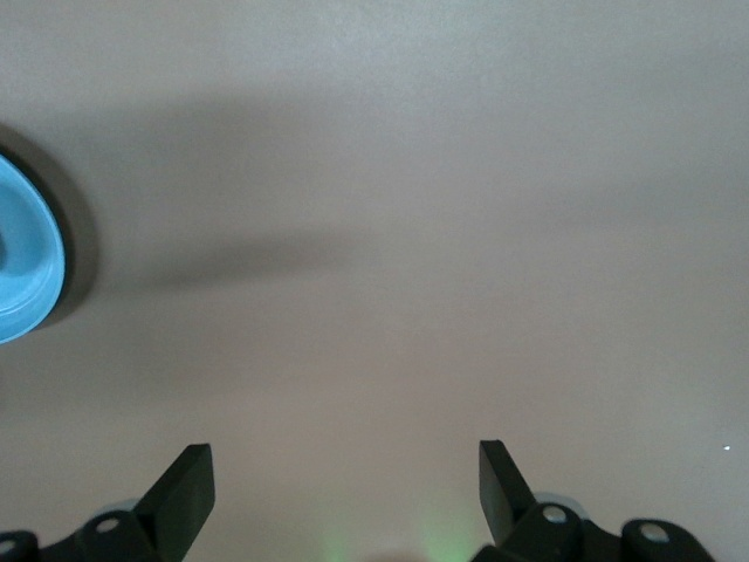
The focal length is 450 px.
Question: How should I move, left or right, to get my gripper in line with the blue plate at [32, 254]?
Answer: left

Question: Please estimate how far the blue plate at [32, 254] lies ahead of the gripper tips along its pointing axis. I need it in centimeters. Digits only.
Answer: 23.0

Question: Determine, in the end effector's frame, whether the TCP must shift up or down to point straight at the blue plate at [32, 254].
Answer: up

